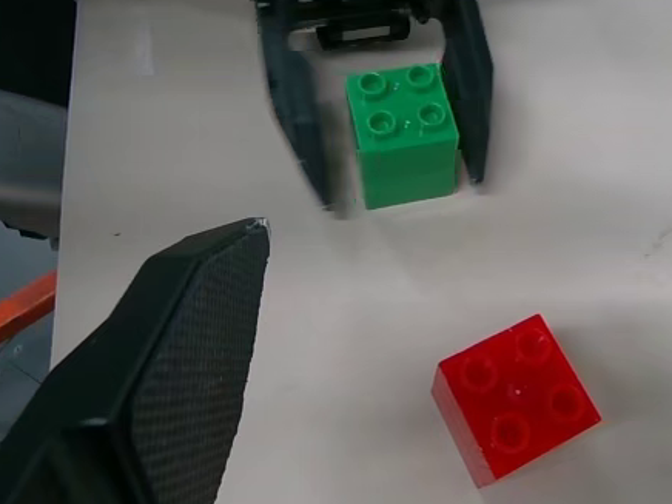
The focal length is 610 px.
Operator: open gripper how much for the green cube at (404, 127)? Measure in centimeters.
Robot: The green cube at (404, 127): about 3.1 centimeters.
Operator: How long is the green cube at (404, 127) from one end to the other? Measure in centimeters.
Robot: Approximately 4.4 centimeters.
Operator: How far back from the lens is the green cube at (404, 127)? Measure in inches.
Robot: It's roughly 7.4 inches from the lens.
